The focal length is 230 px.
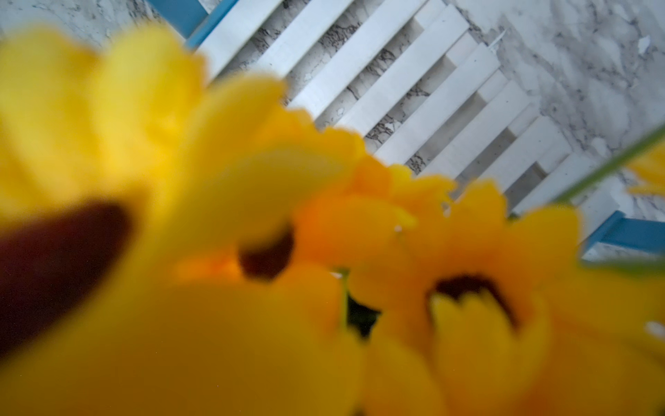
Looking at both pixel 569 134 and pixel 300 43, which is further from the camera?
pixel 569 134

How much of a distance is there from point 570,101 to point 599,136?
3.4 cm

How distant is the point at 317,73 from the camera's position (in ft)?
0.540

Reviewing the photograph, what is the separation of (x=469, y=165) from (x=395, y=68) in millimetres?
81

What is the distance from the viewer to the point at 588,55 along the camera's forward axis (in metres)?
0.171

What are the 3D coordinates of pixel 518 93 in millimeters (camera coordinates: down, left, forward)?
(-71, -124, 156)

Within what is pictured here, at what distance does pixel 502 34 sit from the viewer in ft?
0.557

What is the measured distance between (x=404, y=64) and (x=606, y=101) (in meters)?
0.159

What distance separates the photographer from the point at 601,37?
170 mm

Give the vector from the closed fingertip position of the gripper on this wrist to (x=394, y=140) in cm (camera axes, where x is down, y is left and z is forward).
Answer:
(-9.3, -4.1, 6.5)

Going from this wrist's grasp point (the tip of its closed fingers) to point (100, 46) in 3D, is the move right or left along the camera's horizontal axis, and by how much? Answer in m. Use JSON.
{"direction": "left", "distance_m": 0.171}

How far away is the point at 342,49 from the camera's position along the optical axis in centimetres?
15.6

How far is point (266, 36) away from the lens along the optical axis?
160mm

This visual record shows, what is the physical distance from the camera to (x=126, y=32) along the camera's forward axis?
0.169 metres

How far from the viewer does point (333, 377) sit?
0.155 ft

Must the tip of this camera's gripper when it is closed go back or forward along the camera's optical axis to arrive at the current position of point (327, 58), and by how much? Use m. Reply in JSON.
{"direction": "forward", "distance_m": 0.068}

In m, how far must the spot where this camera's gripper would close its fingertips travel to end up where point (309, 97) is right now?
0.135

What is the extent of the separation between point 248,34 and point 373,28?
8.2cm

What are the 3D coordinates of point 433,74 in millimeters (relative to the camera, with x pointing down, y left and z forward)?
(-86, -69, 162)

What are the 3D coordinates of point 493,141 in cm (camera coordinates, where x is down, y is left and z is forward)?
(-4.2, -11.0, 16.0)

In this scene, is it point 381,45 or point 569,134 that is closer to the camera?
point 381,45

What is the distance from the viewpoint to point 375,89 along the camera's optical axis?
0.157m

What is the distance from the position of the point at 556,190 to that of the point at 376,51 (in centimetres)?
15.4

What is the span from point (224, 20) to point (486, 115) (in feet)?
0.606
